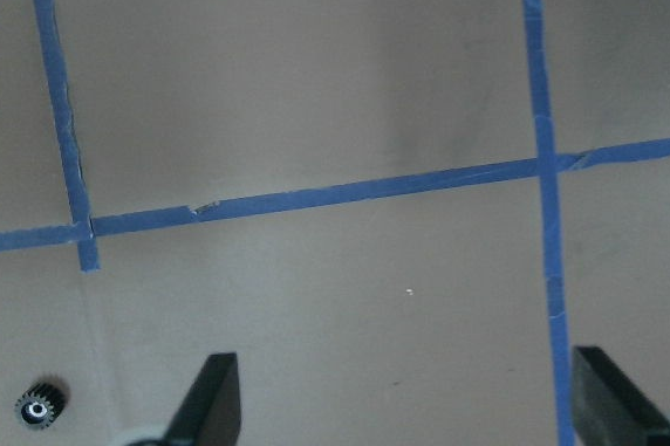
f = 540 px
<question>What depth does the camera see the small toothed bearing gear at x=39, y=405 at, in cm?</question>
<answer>Around 32.9 cm</answer>
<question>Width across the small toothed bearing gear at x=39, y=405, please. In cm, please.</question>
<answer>Around 2.4 cm</answer>
